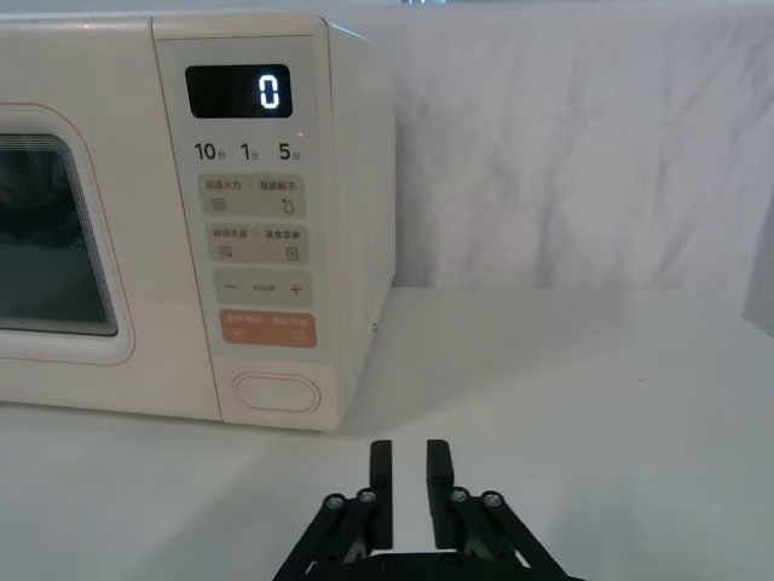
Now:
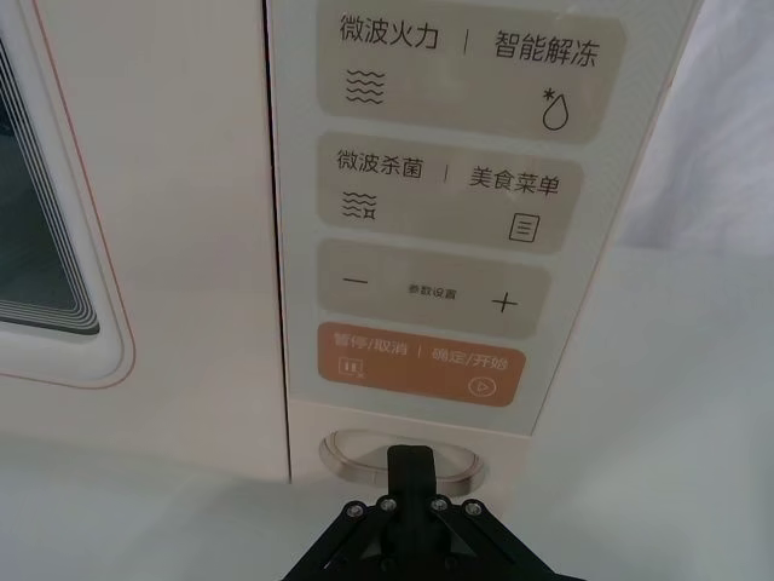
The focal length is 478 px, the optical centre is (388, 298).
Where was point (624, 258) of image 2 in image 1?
[514, 294]
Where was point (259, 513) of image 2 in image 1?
[223, 441]
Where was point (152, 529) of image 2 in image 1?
[163, 450]
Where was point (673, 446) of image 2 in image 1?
[494, 397]
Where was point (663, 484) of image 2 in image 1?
[477, 416]
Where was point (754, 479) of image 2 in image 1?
[538, 410]
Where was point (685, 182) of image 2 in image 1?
[557, 235]
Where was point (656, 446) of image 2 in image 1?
[482, 398]
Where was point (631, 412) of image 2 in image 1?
[474, 382]
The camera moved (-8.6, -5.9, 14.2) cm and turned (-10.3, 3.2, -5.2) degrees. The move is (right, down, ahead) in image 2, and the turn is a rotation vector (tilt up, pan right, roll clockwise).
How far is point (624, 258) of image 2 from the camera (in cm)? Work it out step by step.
Match in image 1: (514, 294)
Lens distortion: small
Corrected for the turn = (514, 294) rotated by (10.3, -3.2, 5.2) degrees = (491, 218)
Parallax in x = 491 - 624 = -133 px
Pixels from centre = 491 - 388 = 103 px
Depth = (focal length * move right - pixels from centre * move ahead) / parallax = (478 * (-8.6) - 103 * 14.2) / (-133) = (-4110.8 - 1462.6) / (-133) = -5573.4 / (-133) = 41.9 cm
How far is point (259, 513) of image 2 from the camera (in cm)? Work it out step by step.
Match in image 1: (223, 441)
Lens distortion: small
Corrected for the turn = (223, 441) rotated by (10.3, -3.2, 5.2) degrees = (190, 337)
Parallax in y = 337 - 513 = -176 px
Pixels from centre = 337 - 298 = 39 px
Depth = (focal length * move down - pixels from centre * move ahead) / parallax = (478 * (-5.9) - 39 * 14.2) / (-176) = (-2820.2 - 553.8) / (-176) = -3374 / (-176) = 19.2 cm
